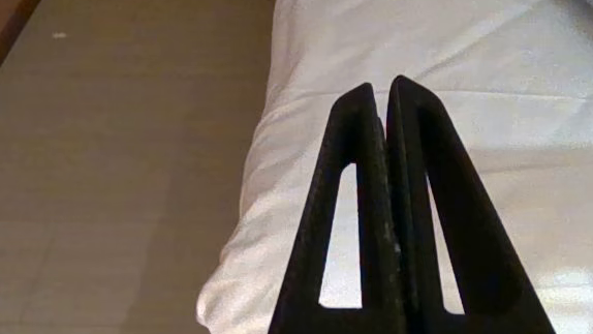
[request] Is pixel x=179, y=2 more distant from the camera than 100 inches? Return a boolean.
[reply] false
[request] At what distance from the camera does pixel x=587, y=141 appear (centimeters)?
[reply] The camera is 46.1 centimeters from pixel x=587, y=141.
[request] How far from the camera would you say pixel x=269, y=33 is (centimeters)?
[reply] Its depth is about 147.1 centimeters.
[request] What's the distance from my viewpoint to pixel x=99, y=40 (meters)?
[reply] Depth: 1.487 meters.
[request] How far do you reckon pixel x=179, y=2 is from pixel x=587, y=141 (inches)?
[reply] Approximately 49.2 inches.
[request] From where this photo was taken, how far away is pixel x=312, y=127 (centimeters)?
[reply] Somewhere near 50.0 centimeters.
